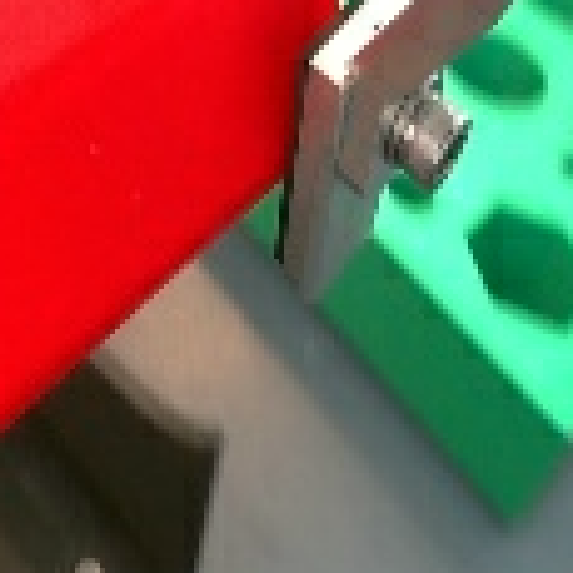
Which object, pixel <27, 201> or pixel <435, 445>, has more distance to the camera? Answer: pixel <435, 445>
How far does pixel <515, 381> lie from the point of view of this shot? In cm, please. Roughly is fine. Number only. Answer: 30
Q: distance between pixel <62, 97> and pixel <146, 201>? In cm, please. Roughly is fine. Number only. Answer: 2
Estimate the distance from the camera to pixel <146, 201>. In cm, please. Roughly is fine. Number only. Answer: 12
